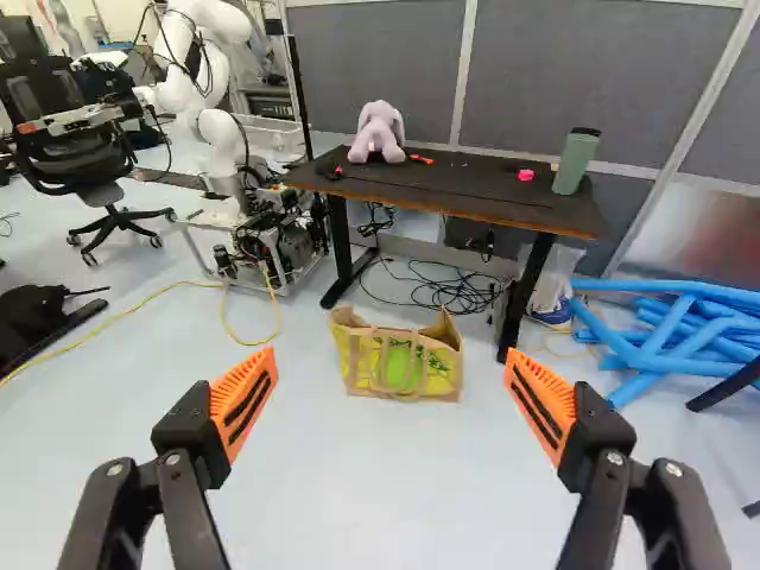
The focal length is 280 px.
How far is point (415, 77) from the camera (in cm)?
127.8
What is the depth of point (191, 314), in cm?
144.6
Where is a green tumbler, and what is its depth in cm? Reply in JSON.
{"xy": [576, 164], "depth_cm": 88.6}
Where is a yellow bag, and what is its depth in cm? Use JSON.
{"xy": [428, 372], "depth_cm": 103.6}
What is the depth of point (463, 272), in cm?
170.8
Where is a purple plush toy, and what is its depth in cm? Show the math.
Pixel: (378, 133)
Endpoints: (376, 101), (376, 152)
Apparent size = 152 − 101 = 51 px
Actual size ≈ 20.2 cm
Depth = focal length × actual size / apparent size = 280 × 20.2 / 51 = 110.9 cm
